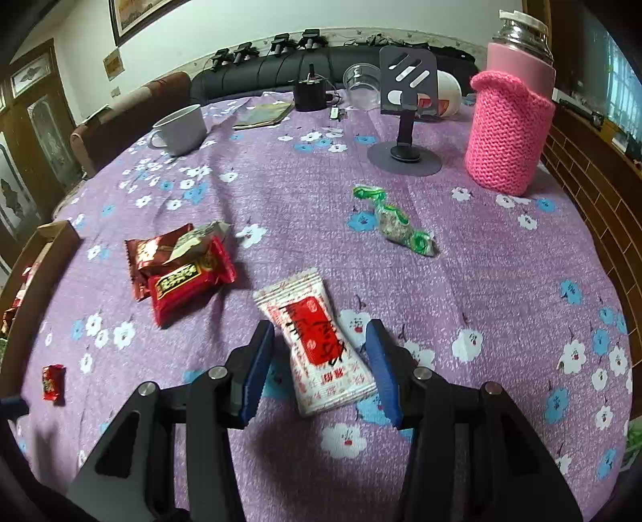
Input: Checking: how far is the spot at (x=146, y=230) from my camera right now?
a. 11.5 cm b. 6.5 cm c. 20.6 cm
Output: c
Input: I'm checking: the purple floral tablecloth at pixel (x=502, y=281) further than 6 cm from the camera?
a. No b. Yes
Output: b
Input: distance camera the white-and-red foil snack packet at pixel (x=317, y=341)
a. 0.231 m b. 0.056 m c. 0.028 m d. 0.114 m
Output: d
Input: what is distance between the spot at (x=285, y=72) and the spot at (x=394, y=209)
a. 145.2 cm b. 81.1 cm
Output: a
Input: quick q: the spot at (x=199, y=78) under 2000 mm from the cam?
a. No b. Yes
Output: b
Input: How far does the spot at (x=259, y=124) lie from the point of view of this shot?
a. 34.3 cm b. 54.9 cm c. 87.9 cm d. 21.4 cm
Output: a
